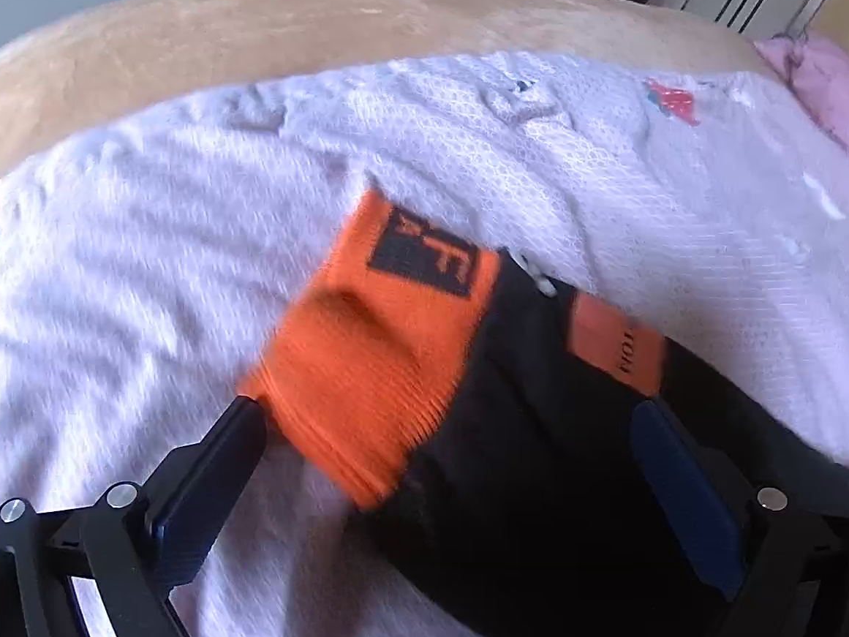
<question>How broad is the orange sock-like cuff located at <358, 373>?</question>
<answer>5.2 cm.</answer>
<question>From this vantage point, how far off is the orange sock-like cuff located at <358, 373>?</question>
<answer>11.6 cm.</answer>
